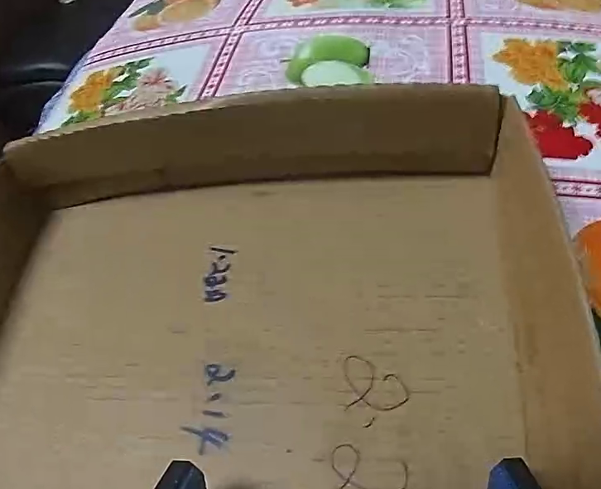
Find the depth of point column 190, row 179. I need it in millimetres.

roughly 196 millimetres

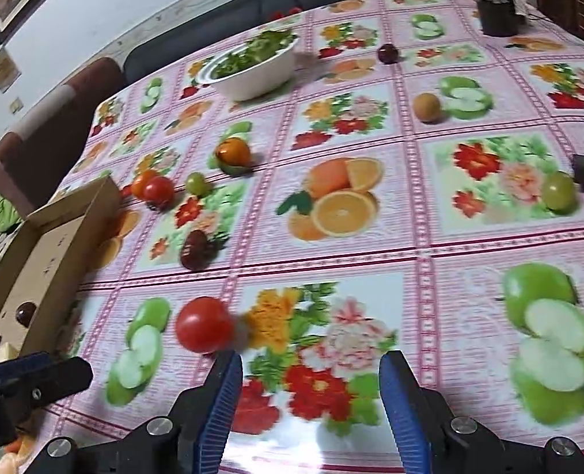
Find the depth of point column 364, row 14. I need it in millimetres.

roughly 493 millimetres

